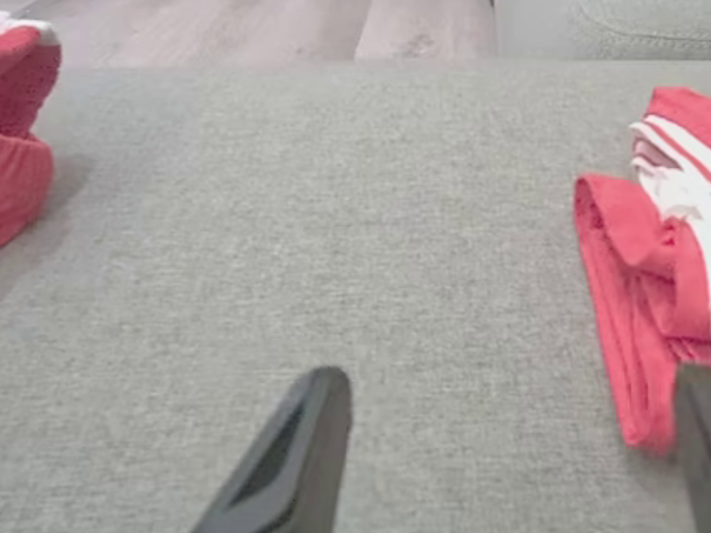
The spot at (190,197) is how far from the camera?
Depth: 29.3 cm.
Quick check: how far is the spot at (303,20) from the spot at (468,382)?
About 164.8 cm.
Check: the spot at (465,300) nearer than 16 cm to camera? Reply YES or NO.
NO
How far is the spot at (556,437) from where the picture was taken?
Its depth is about 18.1 cm.
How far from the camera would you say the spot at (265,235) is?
It's about 26.4 cm away.
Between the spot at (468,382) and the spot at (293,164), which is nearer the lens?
I'd say the spot at (468,382).
